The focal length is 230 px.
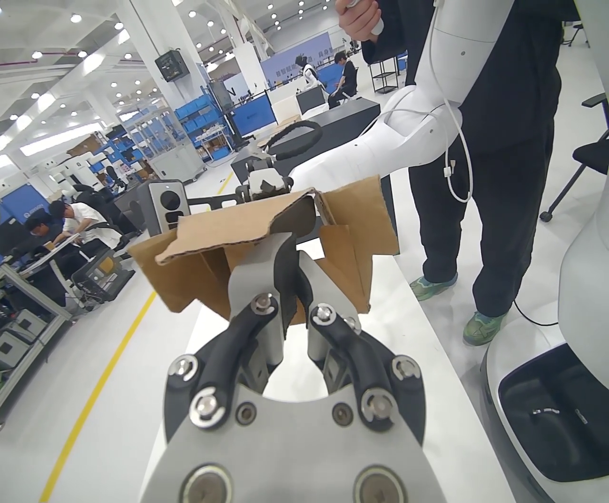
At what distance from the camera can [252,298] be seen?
0.090 meters

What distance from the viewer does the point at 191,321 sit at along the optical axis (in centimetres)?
169.3

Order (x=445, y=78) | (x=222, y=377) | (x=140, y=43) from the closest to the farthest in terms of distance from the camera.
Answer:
(x=222, y=377) → (x=445, y=78) → (x=140, y=43)

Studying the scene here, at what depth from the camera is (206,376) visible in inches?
2.52

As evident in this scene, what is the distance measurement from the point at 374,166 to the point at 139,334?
7.132 feet

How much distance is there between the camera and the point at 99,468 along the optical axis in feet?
3.515

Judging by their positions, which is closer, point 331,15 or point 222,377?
point 222,377

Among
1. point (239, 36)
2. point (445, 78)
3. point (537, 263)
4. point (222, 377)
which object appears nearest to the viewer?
point (222, 377)

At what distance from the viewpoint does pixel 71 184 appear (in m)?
3.070

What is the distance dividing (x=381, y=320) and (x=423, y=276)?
90.3 cm

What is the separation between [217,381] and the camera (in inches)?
2.45

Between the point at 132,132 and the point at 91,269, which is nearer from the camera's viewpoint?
the point at 91,269

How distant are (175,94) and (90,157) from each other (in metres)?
2.251

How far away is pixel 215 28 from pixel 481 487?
8092 millimetres

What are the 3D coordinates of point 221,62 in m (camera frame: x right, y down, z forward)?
(-1.943, -4.940, 5.605)

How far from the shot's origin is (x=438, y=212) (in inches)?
33.66

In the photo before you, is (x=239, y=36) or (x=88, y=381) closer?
(x=88, y=381)

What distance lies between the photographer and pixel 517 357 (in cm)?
61.7

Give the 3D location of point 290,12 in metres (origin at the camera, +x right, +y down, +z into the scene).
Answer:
(-0.169, -6.317, 5.531)

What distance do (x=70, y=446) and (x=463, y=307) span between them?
7.947 ft

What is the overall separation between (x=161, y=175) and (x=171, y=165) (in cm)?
29.2

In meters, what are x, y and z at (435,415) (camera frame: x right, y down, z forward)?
(0.206, 0.239, 0.323)

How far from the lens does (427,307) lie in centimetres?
117.1
